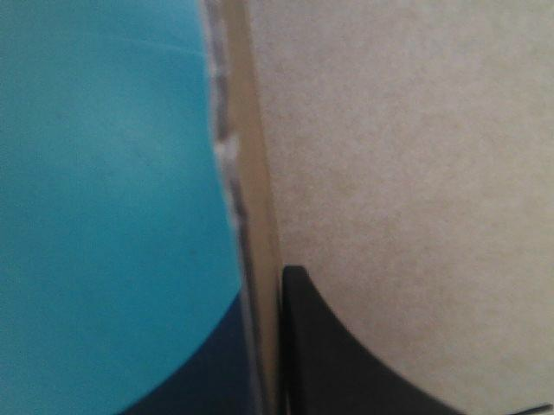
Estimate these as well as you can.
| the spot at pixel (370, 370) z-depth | 3 inches |
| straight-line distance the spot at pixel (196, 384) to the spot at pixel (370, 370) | 1 inch |
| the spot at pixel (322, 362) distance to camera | 3 inches |
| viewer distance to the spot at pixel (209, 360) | 3 inches |
